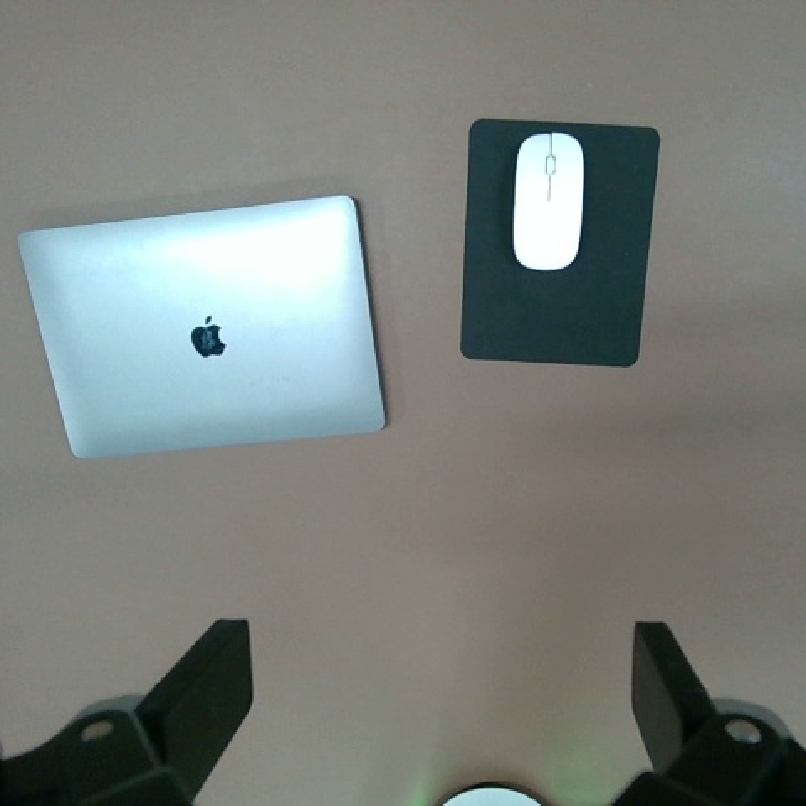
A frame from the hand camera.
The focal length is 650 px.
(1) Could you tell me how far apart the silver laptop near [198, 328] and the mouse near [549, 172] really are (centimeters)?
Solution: About 34.2 cm.
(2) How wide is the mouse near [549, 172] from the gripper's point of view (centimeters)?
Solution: About 5.7 cm, judging by the image.
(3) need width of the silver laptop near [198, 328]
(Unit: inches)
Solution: roughly 8.4 in
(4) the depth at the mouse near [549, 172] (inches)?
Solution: Around 21.5 in.
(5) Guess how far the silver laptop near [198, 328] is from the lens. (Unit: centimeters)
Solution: Looks like 59.2 cm.
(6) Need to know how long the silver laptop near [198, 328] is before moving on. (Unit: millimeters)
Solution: About 308 mm.
